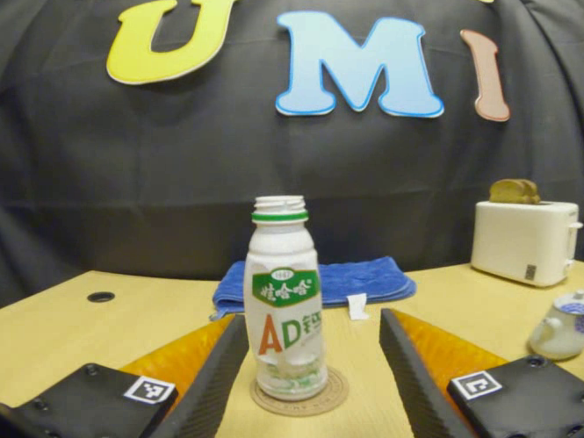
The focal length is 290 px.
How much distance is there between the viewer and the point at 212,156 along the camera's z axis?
21.83 inches

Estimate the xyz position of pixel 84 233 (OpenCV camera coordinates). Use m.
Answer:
(-0.550, 0.058, 0.597)

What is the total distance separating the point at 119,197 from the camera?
22.50 inches

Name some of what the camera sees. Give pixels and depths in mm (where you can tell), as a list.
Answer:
- round cork coaster [309, 406]: 193 mm
- water bottle [284, 297]

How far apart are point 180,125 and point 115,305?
0.434 metres

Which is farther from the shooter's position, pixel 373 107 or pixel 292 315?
pixel 373 107

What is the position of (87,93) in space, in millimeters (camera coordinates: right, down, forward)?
(-547, -354, 519)

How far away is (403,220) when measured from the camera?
1.924ft

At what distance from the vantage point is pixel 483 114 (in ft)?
1.770

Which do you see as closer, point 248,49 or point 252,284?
point 252,284

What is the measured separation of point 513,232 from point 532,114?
471 millimetres

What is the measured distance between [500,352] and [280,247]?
0.289 m

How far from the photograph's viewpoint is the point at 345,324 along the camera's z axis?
359 millimetres

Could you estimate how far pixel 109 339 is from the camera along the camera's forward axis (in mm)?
294

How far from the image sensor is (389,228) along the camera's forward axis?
1.937ft

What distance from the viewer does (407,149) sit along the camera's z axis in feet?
1.810

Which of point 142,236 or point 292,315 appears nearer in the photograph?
point 292,315

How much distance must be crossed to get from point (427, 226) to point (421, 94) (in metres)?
0.345
